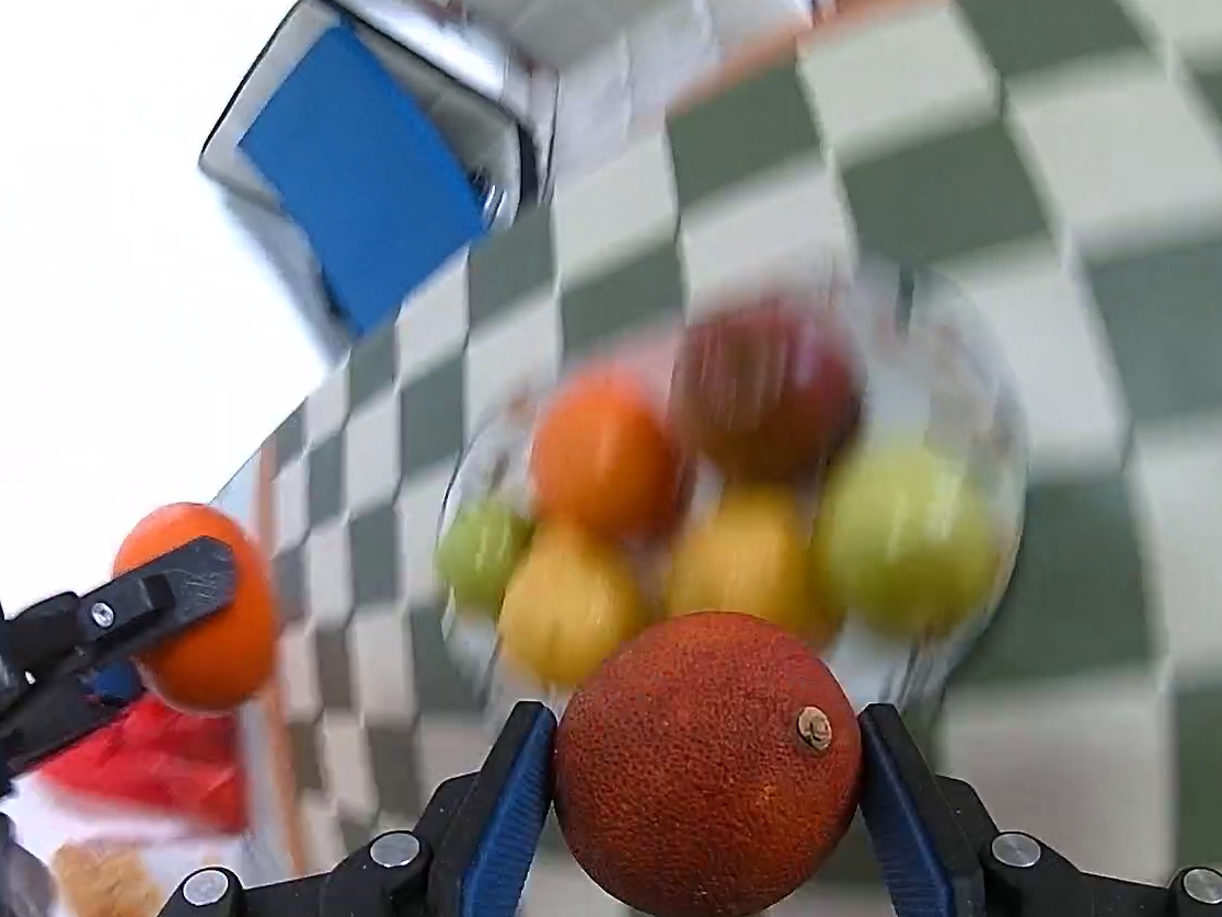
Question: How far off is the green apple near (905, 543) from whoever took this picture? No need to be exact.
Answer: About 17 cm.

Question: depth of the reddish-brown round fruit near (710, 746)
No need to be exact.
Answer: About 9 cm.

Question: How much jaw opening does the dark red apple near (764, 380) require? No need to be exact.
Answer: About 6 cm.

